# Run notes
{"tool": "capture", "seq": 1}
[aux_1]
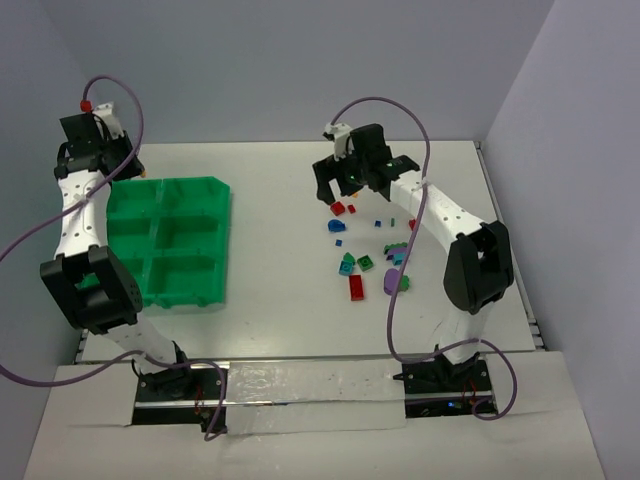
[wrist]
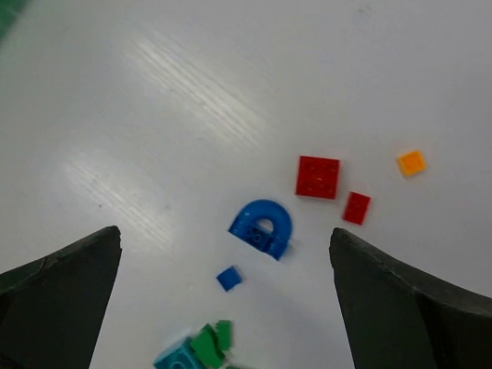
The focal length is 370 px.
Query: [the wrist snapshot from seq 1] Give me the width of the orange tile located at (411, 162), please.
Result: 2.0 centimetres.
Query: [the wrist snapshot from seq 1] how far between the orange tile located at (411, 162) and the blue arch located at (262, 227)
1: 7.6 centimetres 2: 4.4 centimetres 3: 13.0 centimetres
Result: 3
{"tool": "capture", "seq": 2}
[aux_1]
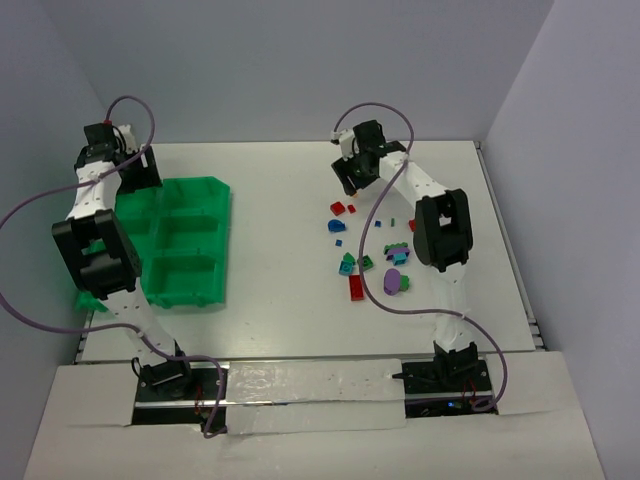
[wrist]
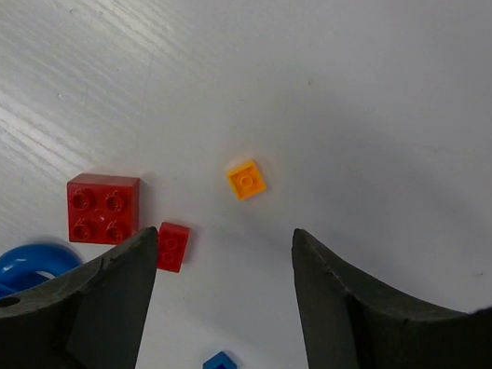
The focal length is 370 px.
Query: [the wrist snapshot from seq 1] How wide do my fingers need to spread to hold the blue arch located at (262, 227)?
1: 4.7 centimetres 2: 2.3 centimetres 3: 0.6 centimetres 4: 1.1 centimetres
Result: 1
